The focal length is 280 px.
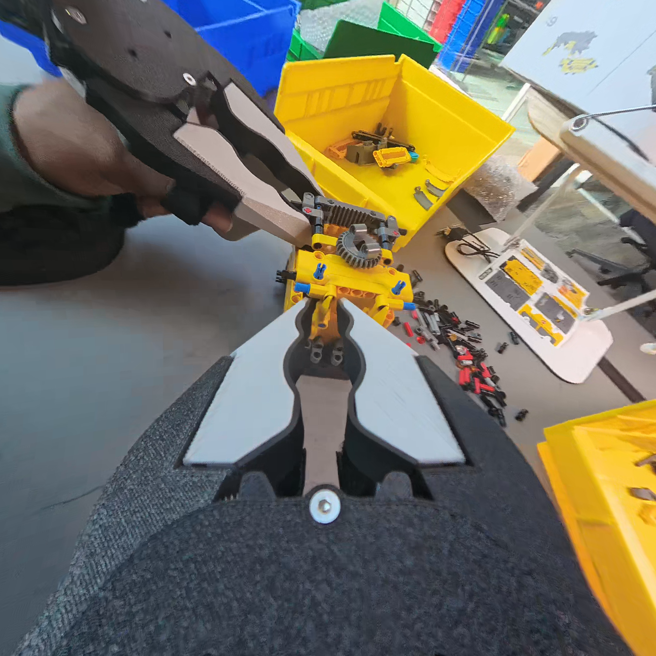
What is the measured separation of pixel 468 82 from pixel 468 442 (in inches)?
205.48

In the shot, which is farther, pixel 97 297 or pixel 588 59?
pixel 588 59

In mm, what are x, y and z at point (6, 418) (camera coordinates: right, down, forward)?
(-187, 53, 160)

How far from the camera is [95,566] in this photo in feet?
0.15

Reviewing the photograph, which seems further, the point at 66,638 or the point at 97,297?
the point at 97,297

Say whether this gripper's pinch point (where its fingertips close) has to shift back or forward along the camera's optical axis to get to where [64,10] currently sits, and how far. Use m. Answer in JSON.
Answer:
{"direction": "back", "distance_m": 0.040}

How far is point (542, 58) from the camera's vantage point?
26.2cm

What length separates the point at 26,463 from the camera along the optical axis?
15.3 cm

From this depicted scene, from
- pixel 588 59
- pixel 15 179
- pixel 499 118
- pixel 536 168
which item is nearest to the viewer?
pixel 15 179

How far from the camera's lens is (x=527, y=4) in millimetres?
3449

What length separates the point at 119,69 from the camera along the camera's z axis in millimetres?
121

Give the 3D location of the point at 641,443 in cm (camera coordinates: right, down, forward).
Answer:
(29.2, 10.7, 25.6)

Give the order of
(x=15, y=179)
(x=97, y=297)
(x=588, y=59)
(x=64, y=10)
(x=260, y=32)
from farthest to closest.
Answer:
1. (x=260, y=32)
2. (x=588, y=59)
3. (x=97, y=297)
4. (x=15, y=179)
5. (x=64, y=10)

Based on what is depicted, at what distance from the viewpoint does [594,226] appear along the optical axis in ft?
8.25

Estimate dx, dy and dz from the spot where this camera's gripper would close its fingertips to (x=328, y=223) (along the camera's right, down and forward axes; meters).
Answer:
(0.000, -0.062, 0.048)

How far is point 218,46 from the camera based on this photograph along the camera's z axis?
0.946ft

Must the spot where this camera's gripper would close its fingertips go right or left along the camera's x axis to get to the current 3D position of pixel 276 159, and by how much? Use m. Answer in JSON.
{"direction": "left", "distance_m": 0.035}

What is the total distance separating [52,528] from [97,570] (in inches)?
6.16

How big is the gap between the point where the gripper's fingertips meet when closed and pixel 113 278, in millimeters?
186

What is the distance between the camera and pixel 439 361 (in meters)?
0.28

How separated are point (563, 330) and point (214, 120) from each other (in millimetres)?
422

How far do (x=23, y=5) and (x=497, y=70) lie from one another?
632.2 cm

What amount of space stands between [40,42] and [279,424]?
45.3cm

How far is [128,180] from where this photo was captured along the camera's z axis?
165mm

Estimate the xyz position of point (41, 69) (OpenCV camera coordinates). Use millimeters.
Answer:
(-334, -300, 320)

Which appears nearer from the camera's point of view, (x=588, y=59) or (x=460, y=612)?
(x=460, y=612)

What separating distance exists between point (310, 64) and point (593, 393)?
1.586 ft
